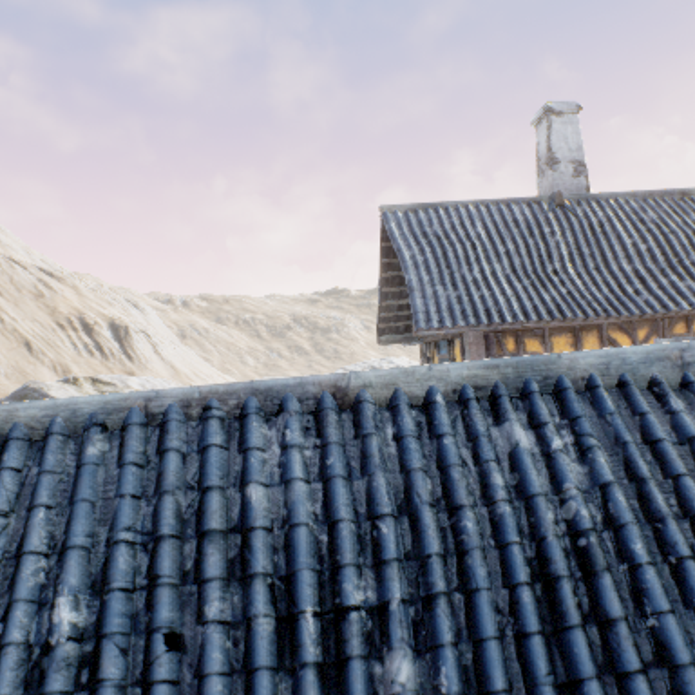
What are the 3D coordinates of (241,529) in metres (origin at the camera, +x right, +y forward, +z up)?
(-0.47, 2.62, -0.82)

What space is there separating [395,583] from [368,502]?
0.39 meters

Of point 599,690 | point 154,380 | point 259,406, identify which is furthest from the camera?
point 154,380

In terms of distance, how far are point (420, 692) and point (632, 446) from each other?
1554 millimetres

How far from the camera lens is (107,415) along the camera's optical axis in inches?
116

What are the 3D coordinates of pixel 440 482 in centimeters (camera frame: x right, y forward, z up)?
(46, 278, -66)

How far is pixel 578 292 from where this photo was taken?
38.1 feet

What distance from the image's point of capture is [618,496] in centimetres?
268

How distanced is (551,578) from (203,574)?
4.90ft

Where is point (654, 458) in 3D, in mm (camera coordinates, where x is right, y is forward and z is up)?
(1550, 2864, -566)

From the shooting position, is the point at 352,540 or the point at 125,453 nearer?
the point at 352,540

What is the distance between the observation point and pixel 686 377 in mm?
3184

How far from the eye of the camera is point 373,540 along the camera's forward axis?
259 cm

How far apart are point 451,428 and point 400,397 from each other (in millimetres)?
306

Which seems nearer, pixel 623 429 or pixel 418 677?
pixel 418 677

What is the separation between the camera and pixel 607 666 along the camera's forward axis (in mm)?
2304

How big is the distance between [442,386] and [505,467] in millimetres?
538

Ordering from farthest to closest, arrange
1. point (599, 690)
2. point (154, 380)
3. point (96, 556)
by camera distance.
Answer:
point (154, 380), point (96, 556), point (599, 690)

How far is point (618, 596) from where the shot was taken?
2.44 m

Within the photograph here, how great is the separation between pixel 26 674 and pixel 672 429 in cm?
314

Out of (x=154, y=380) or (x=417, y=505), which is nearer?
(x=417, y=505)

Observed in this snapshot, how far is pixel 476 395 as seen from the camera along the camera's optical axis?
3.10 meters

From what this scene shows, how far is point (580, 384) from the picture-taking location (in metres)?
3.15
